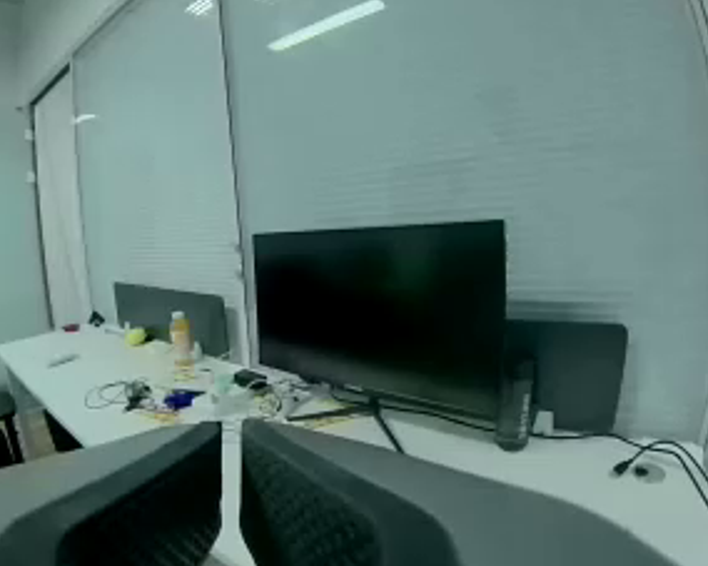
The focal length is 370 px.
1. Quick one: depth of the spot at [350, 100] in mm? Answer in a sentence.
The distance between the camera and the spot at [350, 100] comes out to 948 millimetres.
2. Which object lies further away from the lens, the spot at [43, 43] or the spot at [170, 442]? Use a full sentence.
Of the spot at [43, 43] and the spot at [170, 442], the more distant from the viewpoint is the spot at [43, 43].
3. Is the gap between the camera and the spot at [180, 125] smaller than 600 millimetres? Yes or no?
No
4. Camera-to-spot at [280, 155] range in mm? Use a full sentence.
The z-distance from the camera to the spot at [280, 155] is 1075 millimetres.
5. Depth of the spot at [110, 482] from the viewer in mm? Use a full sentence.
Looking through the camera, the spot at [110, 482] is about 61 millimetres away.
